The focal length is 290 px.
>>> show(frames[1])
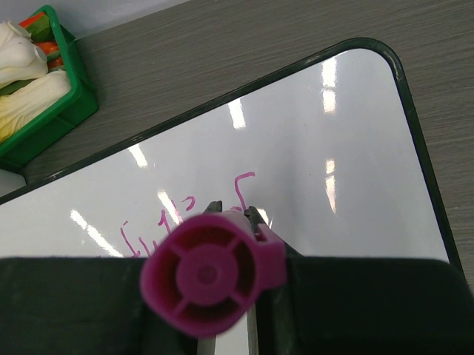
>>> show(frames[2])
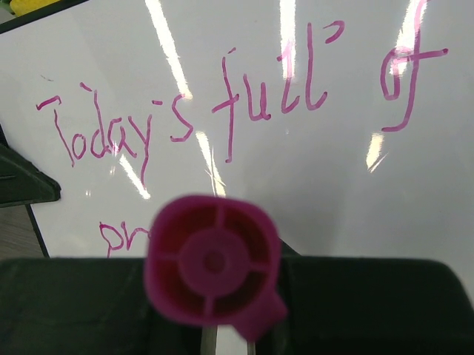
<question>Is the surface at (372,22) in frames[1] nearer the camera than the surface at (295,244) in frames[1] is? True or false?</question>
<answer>false</answer>
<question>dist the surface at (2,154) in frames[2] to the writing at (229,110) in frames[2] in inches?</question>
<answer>7.5</answer>
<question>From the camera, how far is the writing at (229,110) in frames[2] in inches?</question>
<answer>6.6</answer>
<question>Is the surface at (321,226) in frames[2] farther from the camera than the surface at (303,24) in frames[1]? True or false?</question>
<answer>false</answer>
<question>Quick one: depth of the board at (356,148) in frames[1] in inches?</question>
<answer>6.8</answer>
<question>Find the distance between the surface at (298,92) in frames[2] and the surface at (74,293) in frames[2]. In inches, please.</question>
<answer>5.6</answer>
